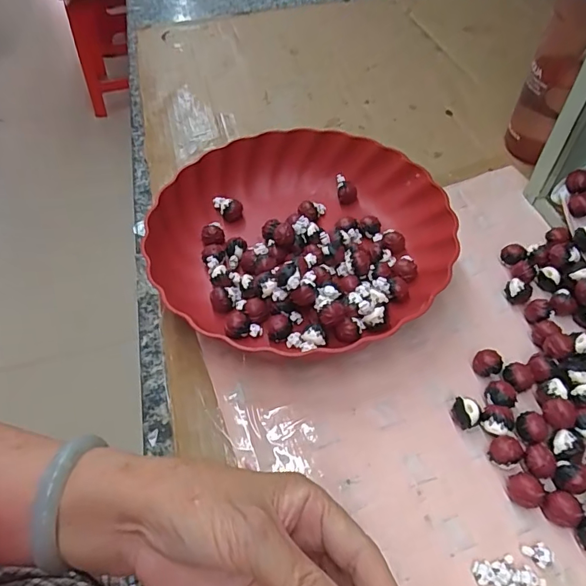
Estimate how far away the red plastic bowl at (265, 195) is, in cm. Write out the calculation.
Edge pixels: (141, 246), (460, 248)
Real size: about 27.2 cm
Size in the image = sqrt((460 - 141)^2 + (248 - 246)^2) = 319 px
Focal length: about 460 px
Distance = focal length * real size / size in the image = 460 * 27.2 / 319 = 39.2 cm
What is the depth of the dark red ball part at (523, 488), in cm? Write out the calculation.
Edge pixels: (506, 491), (545, 491)
Real size: about 2.4 cm
Size in the image = 545 - 506 = 39 px
Distance = focal length * real size / size in the image = 460 * 2.4 / 39 = 28.3 cm
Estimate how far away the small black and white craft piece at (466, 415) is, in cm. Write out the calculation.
Edge pixels: (465, 397), (465, 430)
Real size: about 2.2 cm
Size in the image = 430 - 397 = 33 px
Distance = focal length * real size / size in the image = 460 * 2.2 / 33 = 30.7 cm
